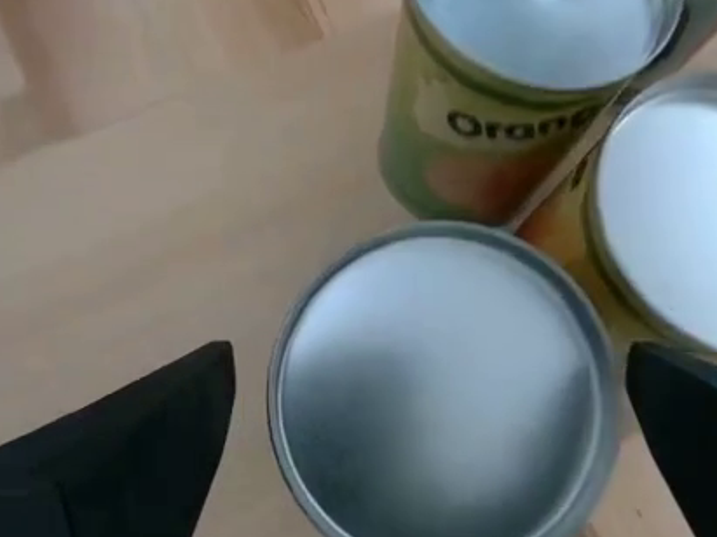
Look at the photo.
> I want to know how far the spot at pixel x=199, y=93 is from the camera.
23.0 cm
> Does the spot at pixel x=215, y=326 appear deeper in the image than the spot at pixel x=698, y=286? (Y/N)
Y
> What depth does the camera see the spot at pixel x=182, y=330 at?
20.4 cm
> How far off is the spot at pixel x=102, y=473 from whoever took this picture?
6.7 cm
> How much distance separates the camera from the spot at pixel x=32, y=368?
19.8 cm
